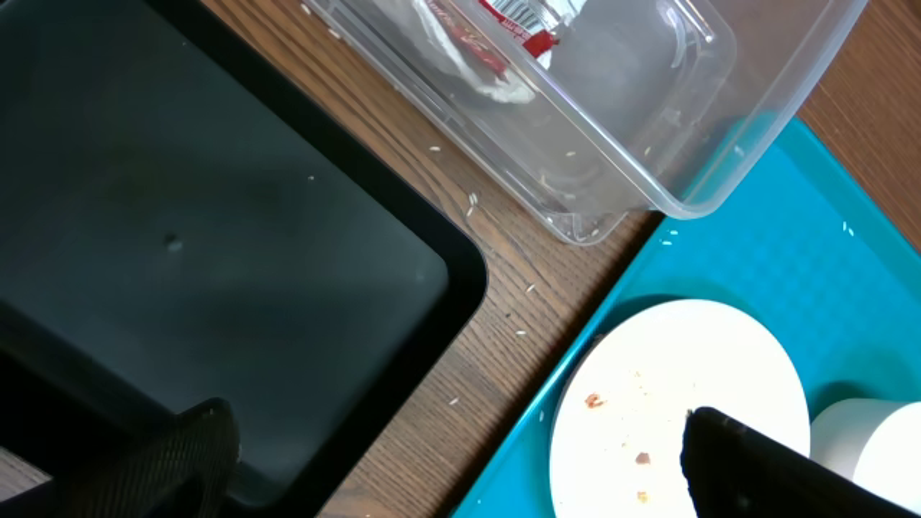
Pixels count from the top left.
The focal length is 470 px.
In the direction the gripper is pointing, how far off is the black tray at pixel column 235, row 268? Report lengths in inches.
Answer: About 5.6 in
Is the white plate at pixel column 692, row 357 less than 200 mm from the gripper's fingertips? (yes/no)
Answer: No
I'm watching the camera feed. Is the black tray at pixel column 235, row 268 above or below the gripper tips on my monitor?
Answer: Above
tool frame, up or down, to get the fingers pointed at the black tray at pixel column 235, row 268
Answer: Down
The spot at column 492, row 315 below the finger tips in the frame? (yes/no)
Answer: No
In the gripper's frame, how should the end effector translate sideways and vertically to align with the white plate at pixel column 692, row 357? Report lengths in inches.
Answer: 5.9 in to the right and 4.6 in down
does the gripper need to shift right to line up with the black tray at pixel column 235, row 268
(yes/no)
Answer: No
